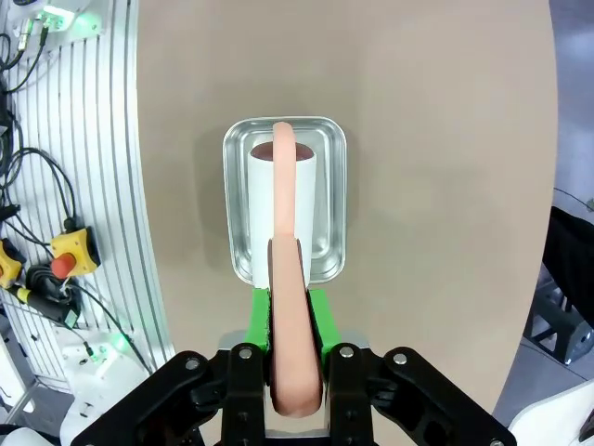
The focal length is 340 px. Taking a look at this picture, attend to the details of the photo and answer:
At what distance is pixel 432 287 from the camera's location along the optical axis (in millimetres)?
459

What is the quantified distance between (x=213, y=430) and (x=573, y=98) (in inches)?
76.13

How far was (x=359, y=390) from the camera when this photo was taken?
8.7 cm

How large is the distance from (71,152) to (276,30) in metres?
0.436

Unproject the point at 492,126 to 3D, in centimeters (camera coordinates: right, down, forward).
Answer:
(26.7, -14.0, 39.4)

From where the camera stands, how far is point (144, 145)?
1.259ft

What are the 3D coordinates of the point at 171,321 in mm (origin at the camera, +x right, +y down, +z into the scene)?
(-184, 135, 455)

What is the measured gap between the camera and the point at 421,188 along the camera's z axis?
0.415m

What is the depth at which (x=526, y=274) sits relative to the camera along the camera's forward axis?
18.27 inches

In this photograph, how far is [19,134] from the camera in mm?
492

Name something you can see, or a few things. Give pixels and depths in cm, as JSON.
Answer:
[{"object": "white roller", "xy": [261, 204], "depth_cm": 19.9}, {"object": "small steel pan", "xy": [238, 187], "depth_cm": 35.9}]

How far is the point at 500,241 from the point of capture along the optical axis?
0.444 metres

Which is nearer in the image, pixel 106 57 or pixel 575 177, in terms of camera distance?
pixel 106 57

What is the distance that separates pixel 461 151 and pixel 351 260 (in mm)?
209

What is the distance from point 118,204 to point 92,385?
36.5 centimetres

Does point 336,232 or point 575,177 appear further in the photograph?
point 575,177

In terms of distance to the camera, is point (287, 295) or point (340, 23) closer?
point (287, 295)

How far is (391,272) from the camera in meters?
0.448
